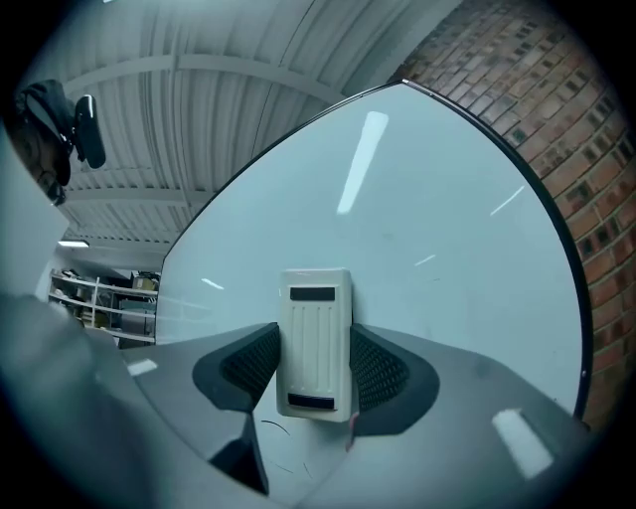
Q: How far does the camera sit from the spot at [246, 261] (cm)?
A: 19.3
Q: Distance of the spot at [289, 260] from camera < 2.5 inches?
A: no
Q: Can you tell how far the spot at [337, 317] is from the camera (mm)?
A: 94
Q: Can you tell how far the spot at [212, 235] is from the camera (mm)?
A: 284
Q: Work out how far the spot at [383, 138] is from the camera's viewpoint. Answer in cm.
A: 14.4
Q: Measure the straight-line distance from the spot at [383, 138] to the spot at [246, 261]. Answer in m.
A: 0.233
